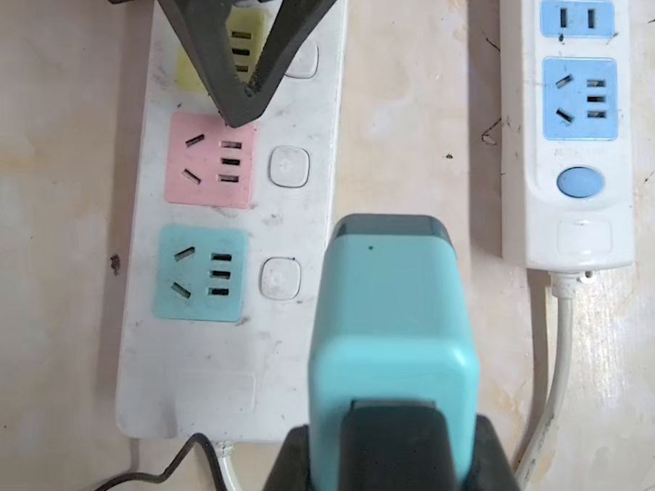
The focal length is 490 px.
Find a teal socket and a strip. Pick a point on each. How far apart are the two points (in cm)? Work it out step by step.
Teal socket: at (199, 273), depth ≈ 19.4 cm
Strip: at (232, 395), depth ≈ 19.3 cm
Gap in the image plane ≈ 4.7 cm
Depth gap = 19.4 - 19.3 = 0.1 cm
Distance = sqrt(gap in the image plane^2 + depth gap^2) = sqrt(4.7^2 + 0.1^2) = 4.7 cm
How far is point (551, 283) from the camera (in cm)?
22.8
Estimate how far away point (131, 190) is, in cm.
22.1
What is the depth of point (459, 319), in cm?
7.6
